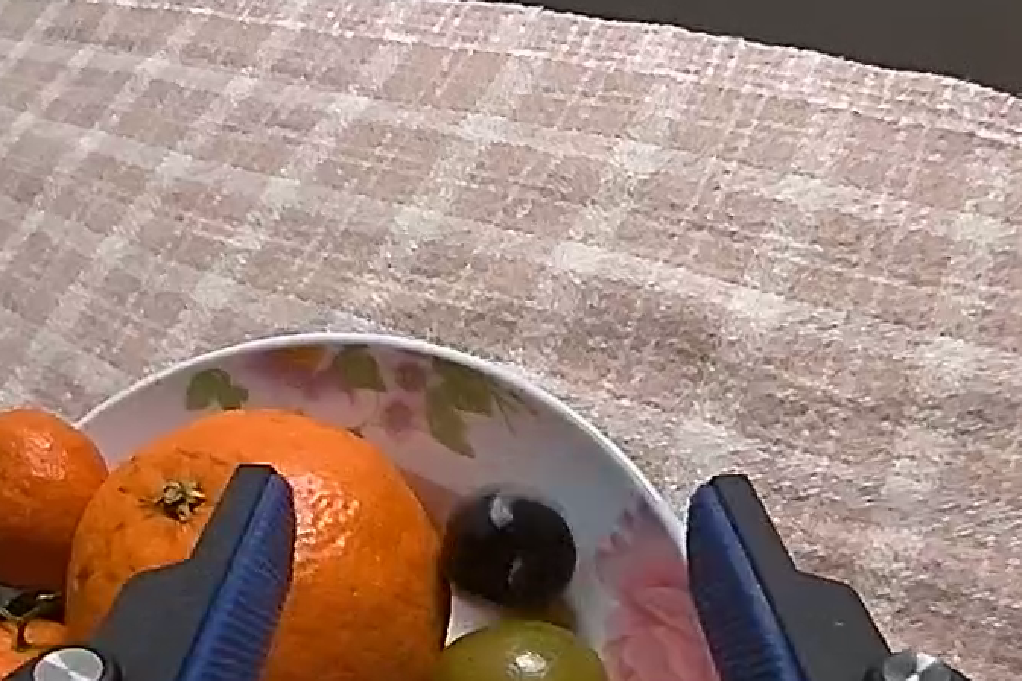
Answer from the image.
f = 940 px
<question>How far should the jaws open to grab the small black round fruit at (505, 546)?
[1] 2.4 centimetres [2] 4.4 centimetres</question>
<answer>[1]</answer>
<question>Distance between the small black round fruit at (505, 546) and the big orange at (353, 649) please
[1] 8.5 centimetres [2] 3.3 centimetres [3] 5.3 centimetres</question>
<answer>[2]</answer>
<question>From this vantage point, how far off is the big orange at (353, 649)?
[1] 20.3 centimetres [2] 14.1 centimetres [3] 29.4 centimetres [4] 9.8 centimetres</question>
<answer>[2]</answer>
